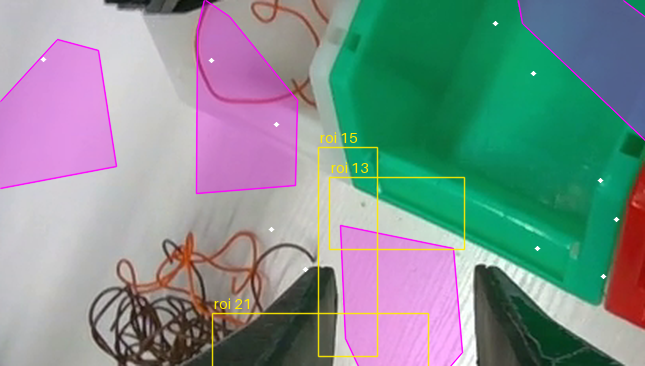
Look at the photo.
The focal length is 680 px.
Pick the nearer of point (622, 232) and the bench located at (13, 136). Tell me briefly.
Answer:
That's point (622, 232).
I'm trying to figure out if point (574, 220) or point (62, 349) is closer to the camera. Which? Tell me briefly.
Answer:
Pretty sure it's point (574, 220).
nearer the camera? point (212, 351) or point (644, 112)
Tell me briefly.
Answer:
Point (212, 351) is nearer.
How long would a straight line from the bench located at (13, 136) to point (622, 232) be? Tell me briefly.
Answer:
They're about 43.1cm apart.
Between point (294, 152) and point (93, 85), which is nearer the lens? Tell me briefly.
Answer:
Point (294, 152) is nearer the lens.
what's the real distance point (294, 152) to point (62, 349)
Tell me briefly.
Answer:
roughly 22.9cm
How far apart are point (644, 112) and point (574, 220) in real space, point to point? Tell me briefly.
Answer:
They're about 8.5cm apart.
